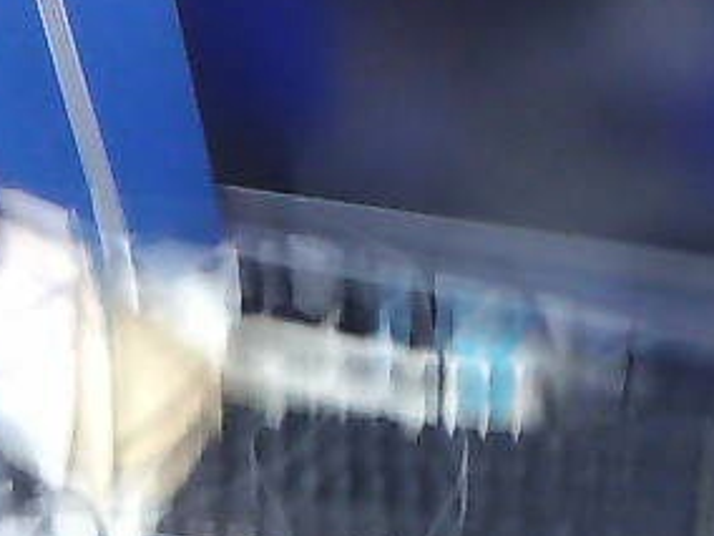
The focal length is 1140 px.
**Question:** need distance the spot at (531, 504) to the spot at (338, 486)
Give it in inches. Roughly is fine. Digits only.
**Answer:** 4

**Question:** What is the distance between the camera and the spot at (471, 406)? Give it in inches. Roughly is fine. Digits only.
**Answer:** 24

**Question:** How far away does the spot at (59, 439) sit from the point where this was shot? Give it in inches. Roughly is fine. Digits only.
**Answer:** 25

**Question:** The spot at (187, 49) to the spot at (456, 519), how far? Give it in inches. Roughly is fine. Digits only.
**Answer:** 11

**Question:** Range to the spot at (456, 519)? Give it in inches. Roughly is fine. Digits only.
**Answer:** 22

